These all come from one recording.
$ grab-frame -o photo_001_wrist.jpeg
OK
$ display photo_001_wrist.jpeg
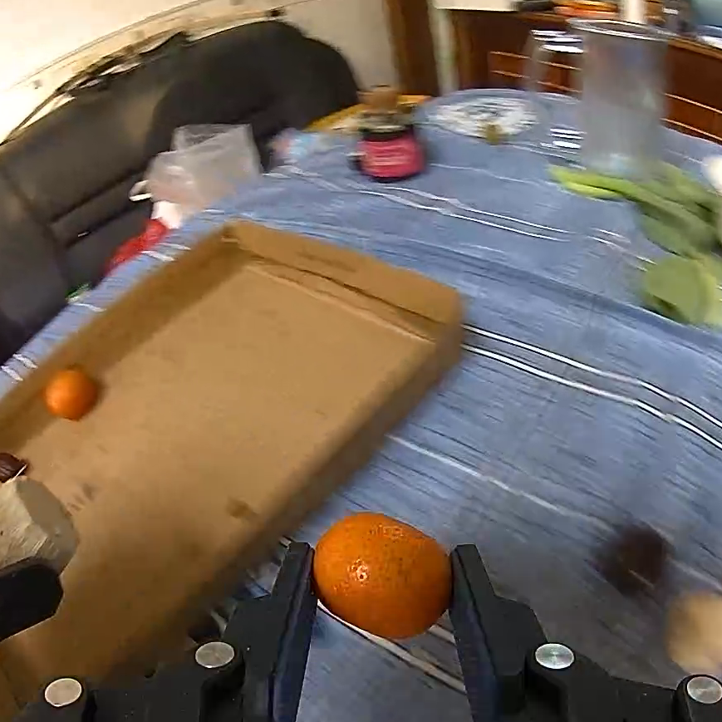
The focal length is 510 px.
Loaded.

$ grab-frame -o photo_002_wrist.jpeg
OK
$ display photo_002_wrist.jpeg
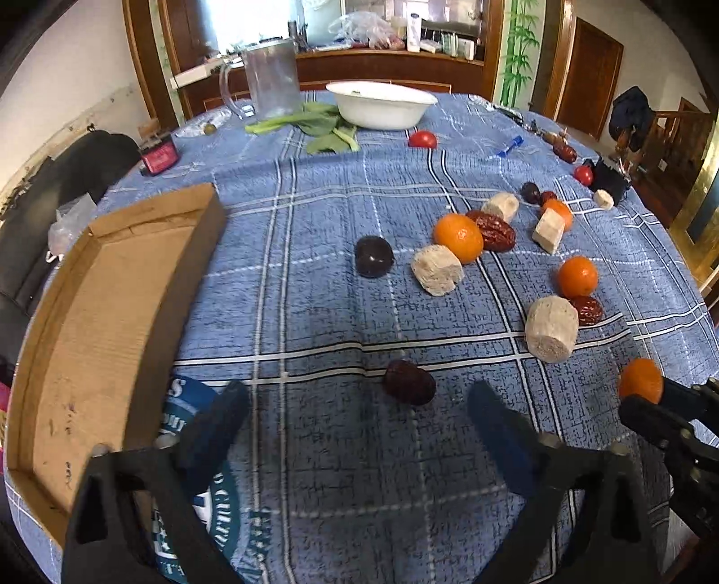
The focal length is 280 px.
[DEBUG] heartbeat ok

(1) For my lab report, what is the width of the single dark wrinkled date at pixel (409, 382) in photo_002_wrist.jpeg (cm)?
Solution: 2.0 cm
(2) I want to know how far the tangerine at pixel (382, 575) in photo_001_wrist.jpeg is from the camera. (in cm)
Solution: 10.3 cm
